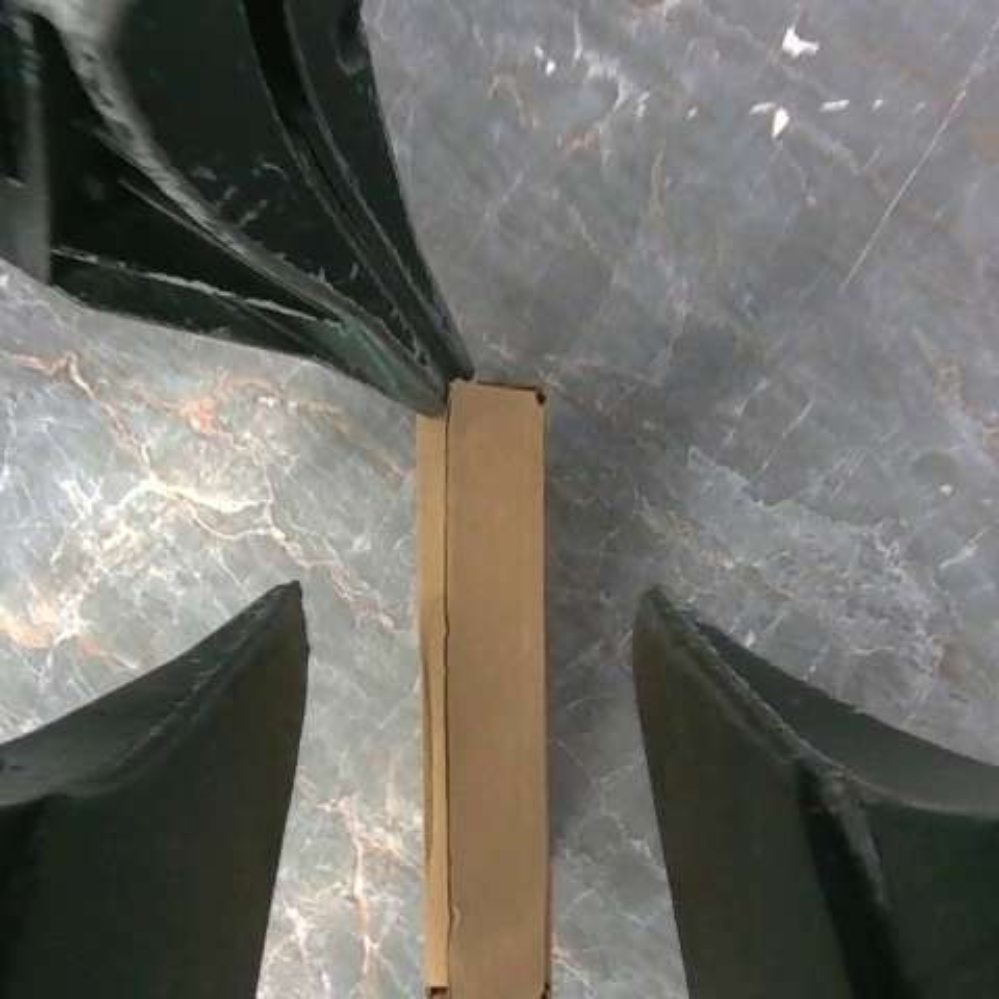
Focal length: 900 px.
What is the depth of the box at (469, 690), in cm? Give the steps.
True size ≈ 2.5 cm
Edges: (426, 691), (547, 690)
Size in pixels = sqrt((547 - 426)^2 + (691 - 690)^2) = 121 px
Depth = focal length * true size / size in pixels = 900 * 2.5 / 121 = 18.6 cm
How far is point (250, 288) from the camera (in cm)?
15.5
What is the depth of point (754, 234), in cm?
27.2
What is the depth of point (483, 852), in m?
0.184
